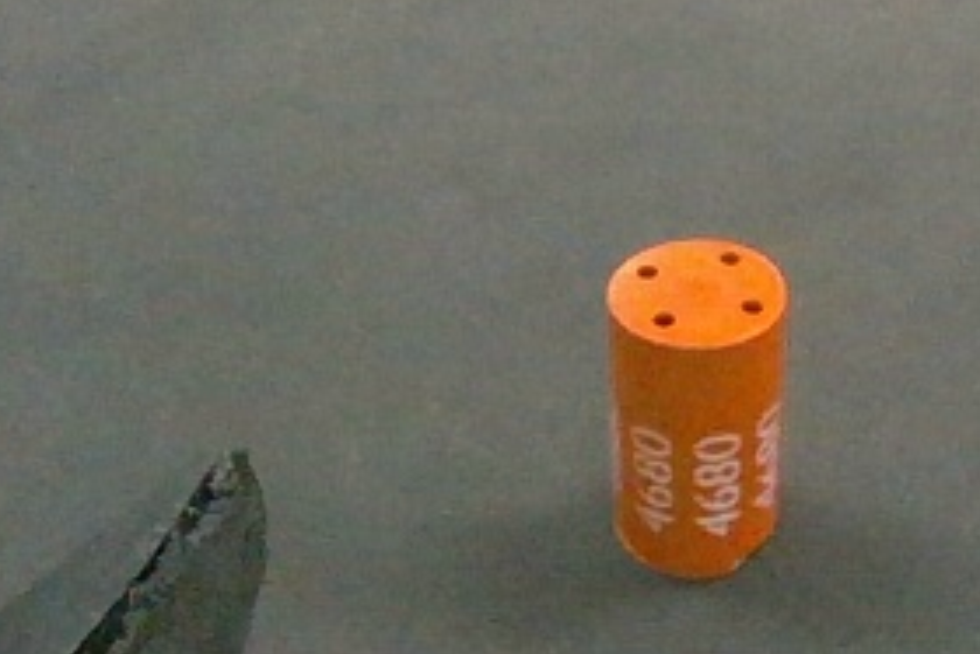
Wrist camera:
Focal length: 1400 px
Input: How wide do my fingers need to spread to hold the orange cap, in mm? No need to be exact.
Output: 42
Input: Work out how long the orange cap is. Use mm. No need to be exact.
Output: 90
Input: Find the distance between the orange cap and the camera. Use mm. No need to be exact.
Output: 343
